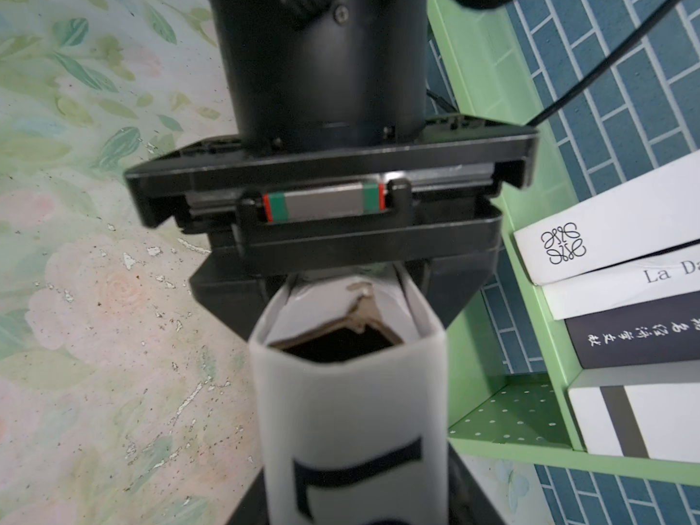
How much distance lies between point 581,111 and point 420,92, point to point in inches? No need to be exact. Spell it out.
twenty-four inches
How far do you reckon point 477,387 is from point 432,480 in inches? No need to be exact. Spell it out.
fifteen inches
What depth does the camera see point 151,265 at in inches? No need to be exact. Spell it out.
thirteen inches
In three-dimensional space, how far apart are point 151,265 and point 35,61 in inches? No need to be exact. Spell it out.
nine inches
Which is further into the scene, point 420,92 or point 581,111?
point 581,111
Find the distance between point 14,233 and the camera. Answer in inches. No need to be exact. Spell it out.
eleven inches
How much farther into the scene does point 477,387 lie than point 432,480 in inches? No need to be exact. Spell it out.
thirteen inches
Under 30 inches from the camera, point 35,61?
yes
